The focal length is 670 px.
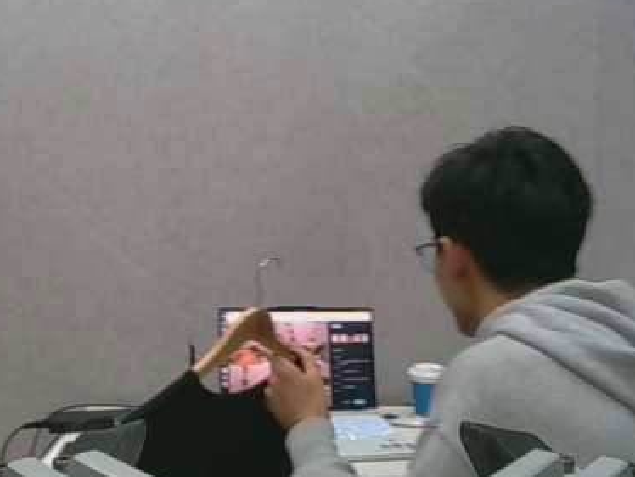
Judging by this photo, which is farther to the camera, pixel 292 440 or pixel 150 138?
pixel 150 138

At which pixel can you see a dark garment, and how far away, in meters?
[211,438], 0.828 meters

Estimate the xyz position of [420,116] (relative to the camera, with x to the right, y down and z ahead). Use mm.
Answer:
(247, -294, 1667)

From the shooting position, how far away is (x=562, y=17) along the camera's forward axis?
1.71 m

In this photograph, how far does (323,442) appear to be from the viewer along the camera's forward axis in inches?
33.16

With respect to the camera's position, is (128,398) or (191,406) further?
(128,398)

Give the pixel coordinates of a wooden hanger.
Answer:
(240,343)

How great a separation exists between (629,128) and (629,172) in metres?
0.10

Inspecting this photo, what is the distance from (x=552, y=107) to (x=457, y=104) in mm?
240

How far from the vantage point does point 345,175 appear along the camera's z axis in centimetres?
164.3

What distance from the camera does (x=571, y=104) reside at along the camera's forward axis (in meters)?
1.72

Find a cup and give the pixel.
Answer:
[423, 386]

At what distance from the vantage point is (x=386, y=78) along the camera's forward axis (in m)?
1.66

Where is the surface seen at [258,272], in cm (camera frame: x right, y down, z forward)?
(-14.0, 8.2, 158.3)

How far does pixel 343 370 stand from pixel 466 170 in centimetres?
75.6

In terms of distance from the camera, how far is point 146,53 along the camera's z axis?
1583 mm

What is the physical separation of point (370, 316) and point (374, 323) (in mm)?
156

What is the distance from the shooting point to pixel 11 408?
1.53 meters

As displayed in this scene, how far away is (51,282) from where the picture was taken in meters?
1.55

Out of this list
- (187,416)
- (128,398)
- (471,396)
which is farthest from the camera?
(128,398)
